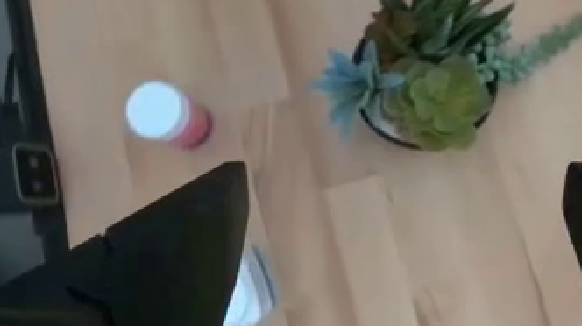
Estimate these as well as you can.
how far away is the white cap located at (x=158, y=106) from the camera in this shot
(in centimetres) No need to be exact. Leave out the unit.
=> 38
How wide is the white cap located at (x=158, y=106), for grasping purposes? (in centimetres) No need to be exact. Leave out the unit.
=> 4
